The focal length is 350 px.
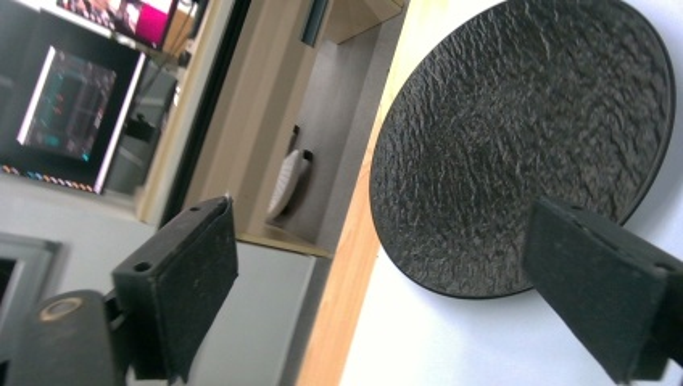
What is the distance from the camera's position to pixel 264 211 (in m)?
1.30

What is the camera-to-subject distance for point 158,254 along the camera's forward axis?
2.62 inches

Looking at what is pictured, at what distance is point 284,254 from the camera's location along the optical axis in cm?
132.4

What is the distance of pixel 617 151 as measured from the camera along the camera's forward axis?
0.552 feet

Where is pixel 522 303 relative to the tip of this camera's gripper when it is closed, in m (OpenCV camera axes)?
(0.094, 0.057, 0.086)

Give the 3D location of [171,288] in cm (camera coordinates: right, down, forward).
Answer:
(-3.2, 1.8, 6.6)

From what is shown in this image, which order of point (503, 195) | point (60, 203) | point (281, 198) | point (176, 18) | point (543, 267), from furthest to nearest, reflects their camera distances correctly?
point (281, 198), point (176, 18), point (60, 203), point (503, 195), point (543, 267)

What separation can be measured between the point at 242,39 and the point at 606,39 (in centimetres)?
119.6

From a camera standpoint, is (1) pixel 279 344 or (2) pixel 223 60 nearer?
(2) pixel 223 60

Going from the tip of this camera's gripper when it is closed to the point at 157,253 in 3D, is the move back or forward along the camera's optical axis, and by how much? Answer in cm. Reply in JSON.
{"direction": "back", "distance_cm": 4.5}

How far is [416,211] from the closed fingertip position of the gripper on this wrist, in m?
0.16

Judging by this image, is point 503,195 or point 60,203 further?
point 60,203

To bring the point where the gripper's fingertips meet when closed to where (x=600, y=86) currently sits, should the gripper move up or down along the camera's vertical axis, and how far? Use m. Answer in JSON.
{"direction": "up", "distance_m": 0.064}

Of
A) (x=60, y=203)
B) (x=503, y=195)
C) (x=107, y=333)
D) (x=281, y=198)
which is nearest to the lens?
(x=107, y=333)

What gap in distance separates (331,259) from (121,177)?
1.05 m

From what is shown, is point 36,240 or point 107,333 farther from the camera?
point 36,240

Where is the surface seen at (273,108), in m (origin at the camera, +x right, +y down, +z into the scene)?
(-0.246, -0.307, 1.278)

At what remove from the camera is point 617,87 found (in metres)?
0.18

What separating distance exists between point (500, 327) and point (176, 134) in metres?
1.06

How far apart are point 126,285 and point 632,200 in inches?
7.57

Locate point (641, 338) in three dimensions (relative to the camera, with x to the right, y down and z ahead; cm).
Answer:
(5.4, 2.6, 6.2)

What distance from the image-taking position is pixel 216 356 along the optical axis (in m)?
1.21

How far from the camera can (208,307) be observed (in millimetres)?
82

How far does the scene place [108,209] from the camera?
1122 millimetres

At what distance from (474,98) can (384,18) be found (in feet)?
4.97

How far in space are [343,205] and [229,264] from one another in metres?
1.35

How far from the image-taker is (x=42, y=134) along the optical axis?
1243 mm
